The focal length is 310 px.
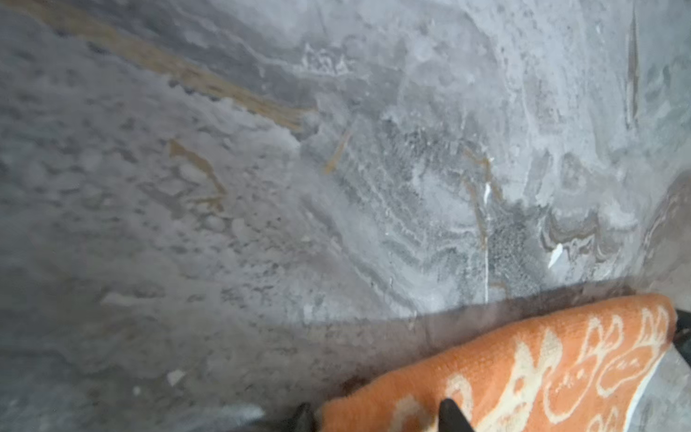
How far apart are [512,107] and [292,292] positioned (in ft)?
0.327

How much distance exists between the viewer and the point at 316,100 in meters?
0.083

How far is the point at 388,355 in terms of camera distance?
105 millimetres

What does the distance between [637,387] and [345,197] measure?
243mm

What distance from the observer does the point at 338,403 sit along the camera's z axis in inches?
3.46

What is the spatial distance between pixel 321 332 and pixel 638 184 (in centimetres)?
20.4

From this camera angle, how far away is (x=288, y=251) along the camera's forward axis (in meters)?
0.085

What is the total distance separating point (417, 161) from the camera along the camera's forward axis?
9.9cm

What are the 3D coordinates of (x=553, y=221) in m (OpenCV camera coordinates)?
(0.098, 0.003, 0.138)

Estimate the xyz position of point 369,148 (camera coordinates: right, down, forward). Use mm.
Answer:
(7, -18, 91)

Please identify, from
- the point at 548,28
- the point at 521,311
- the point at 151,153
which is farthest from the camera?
the point at 521,311

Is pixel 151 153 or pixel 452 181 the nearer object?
pixel 151 153

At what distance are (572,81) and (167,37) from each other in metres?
0.145

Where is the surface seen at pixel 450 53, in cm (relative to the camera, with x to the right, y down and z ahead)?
(3.3, -4.7, 9.9)

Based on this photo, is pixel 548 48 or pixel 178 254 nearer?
pixel 178 254

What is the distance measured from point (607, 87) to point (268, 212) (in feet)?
0.541

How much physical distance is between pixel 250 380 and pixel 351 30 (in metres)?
0.090

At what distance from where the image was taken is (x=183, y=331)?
0.253 ft

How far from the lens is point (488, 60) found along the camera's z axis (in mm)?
106

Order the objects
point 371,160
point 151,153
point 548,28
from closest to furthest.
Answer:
point 151,153, point 371,160, point 548,28

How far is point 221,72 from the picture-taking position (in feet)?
0.241

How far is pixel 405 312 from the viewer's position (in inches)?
4.17

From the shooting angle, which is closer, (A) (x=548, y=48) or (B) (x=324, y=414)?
(B) (x=324, y=414)
